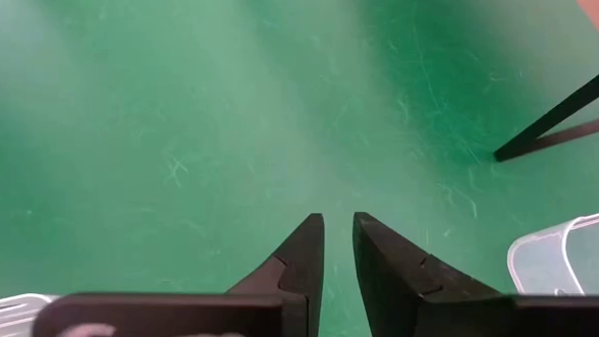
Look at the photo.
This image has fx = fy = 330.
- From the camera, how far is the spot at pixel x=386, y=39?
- The spot at pixel x=386, y=39 sits about 350 millimeters away.
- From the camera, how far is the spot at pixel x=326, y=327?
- The spot at pixel x=326, y=327 sits about 267 millimeters away.
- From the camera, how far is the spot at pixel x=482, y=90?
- The spot at pixel x=482, y=90 sits about 327 millimeters away.
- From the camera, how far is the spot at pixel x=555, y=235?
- The spot at pixel x=555, y=235 sits about 275 millimeters away.
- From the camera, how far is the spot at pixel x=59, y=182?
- The spot at pixel x=59, y=182 sits about 316 millimeters away.
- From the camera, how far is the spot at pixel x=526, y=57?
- The spot at pixel x=526, y=57 sits about 335 millimeters away.
